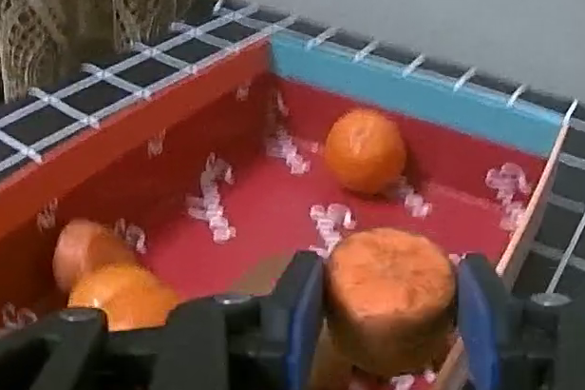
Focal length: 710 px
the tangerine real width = 4.2 cm
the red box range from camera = 32.0 cm
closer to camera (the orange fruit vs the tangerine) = the orange fruit
